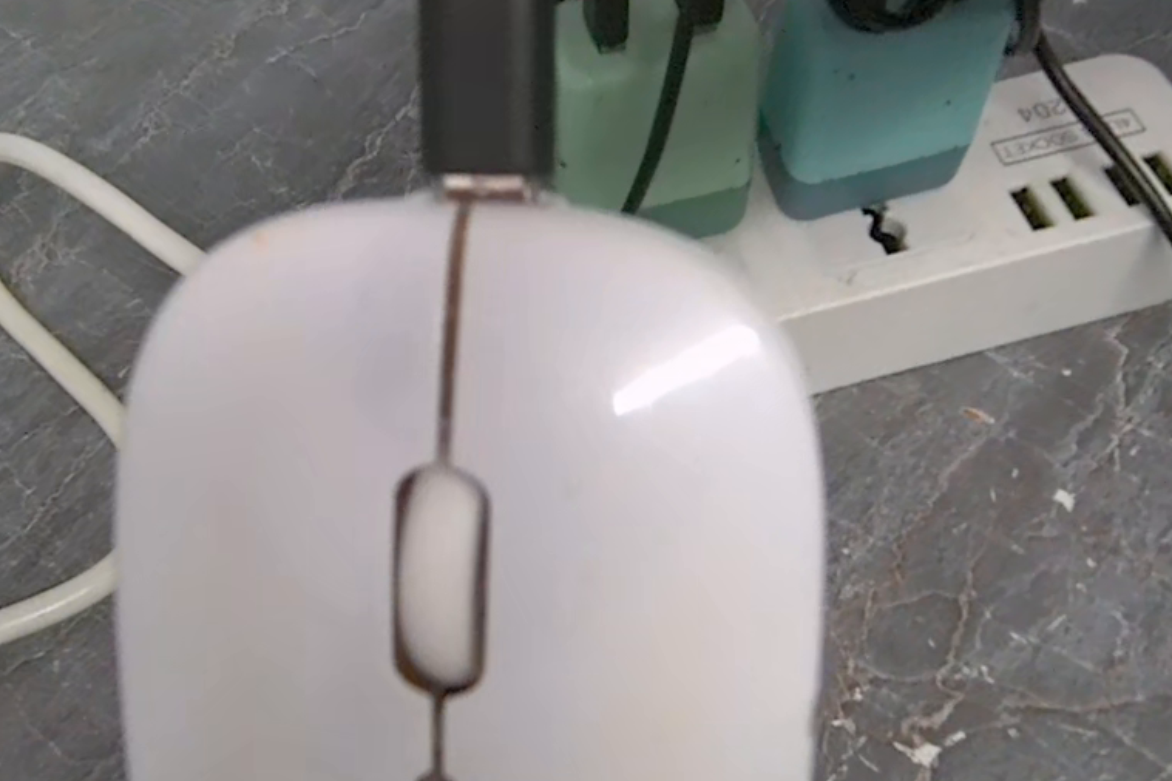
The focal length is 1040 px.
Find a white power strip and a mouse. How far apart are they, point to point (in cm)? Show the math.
White power strip: pixel (1022, 255), depth ≈ 22.0 cm
Mouse: pixel (467, 493), depth ≈ 7.4 cm
Gap in the image plane ≈ 11.7 cm
Depth gap = 22.0 - 7.4 = 14.6 cm
Distance = √(gap in the image plane² + depth gap²) = √(11.7² + 14.6²) = 18.7 cm
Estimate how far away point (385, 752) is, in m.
0.08
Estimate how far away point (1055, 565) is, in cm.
21.5
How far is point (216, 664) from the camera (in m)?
0.08
